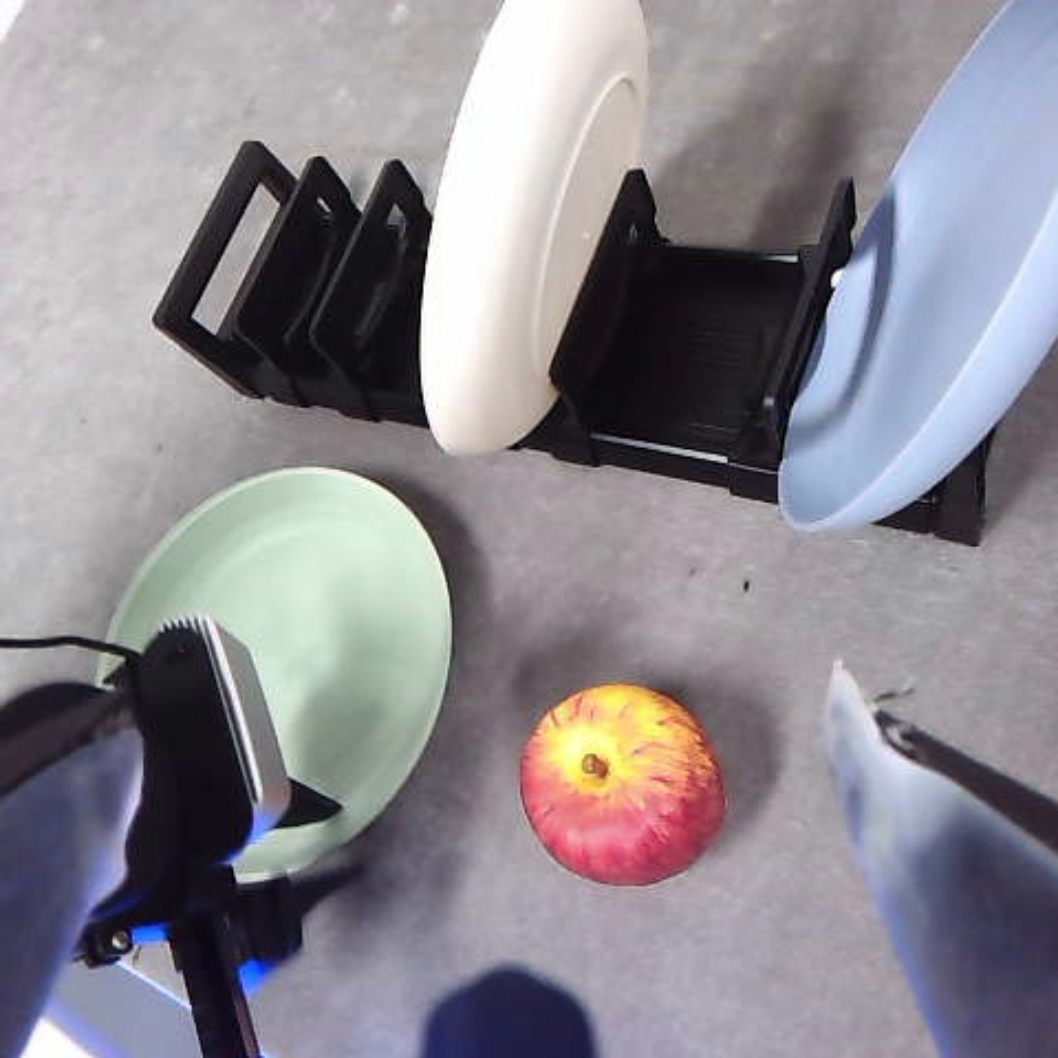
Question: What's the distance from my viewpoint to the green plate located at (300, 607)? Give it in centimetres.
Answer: 51.1 cm, roughly.

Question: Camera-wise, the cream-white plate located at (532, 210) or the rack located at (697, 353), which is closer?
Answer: That would be the cream-white plate.

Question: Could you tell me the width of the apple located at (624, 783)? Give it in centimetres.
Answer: Probably around 7.3 cm.

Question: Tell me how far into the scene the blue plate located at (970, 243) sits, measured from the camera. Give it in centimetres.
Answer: I'd say 36.5 cm.

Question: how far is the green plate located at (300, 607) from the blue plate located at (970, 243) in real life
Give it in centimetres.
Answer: Roughly 34.2 cm.

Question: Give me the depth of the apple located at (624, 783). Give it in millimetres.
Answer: Depth: 346 mm.

